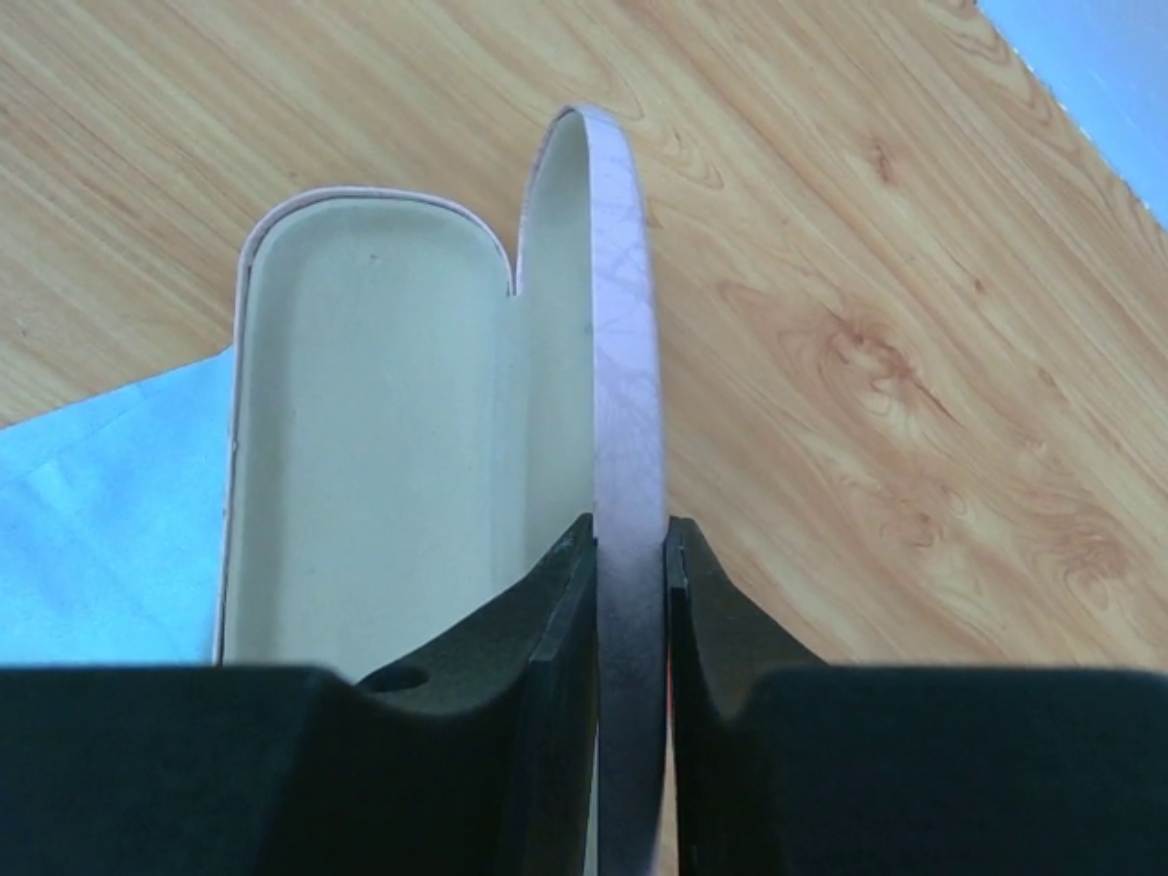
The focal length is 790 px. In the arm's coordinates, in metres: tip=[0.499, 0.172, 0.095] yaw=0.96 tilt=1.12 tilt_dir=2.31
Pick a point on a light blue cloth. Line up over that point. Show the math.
Light blue cloth: pixel (64, 510)
Going straight down, the gripper lands at: (540, 552)
Error right in the image ~ -0.105 m
Error up in the image ~ 0.006 m
Image right, in the arm's axes = (cos(yaw), sin(yaw)) = (cos(0.96), sin(0.96)) = (0.574, 0.819)
Image up, in the arm's axes = (-sin(yaw), cos(yaw)) = (-0.819, 0.574)
Move = error right * image right + error up * image up = -0.105 * (0.574, 0.819) + 0.006 * (-0.819, 0.574) = (-0.065, -0.083) m
Target = tip + move = (0.499, 0.172) + (-0.065, -0.083) = (0.434, 0.089) m
Length of the move = sqrt((-0.065)**2 + (-0.083)**2) = 0.105 m
Already lined up (within 0.02 m)? 0.105 >= 0.02, so no
